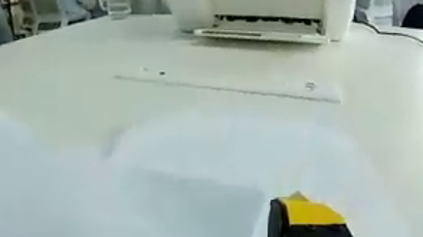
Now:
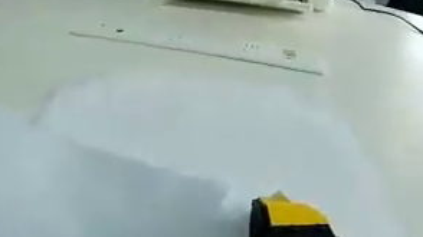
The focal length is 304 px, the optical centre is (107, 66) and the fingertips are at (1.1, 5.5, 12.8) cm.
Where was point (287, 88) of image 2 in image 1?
[309, 117]
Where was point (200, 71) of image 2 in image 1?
[236, 106]
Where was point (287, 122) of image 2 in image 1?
[310, 144]
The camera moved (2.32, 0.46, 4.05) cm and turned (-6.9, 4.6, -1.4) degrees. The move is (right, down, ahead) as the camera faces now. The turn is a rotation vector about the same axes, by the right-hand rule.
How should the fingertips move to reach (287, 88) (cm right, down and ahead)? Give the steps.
Same point in image 1: (309, 117)
Lens distortion: too large to triangulate
Depth by eye ≈ 21.6 cm
Right of the camera ≈ 14.7 cm
Down from the camera ≈ 1.8 cm
Offset = (right, down, depth) − fingertips = (14.7, 1.8, 21.6) − (1.1, 5.5, 12.8) = (13.6, -3.7, 8.8) cm
If I closed now, would that point be between the fingertips? no
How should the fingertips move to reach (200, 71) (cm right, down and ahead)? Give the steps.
Same point in image 1: (236, 106)
Lens distortion: too large to triangulate
Depth by eye ≈ 25.8 cm
Right of the camera ≈ 8.2 cm
Down from the camera ≈ 0.4 cm
Offset = (right, down, depth) − fingertips = (8.2, 0.4, 25.8) − (1.1, 5.5, 12.8) = (7.1, -5.1, 13.0) cm
If I closed now, would that point be between the fingertips? no
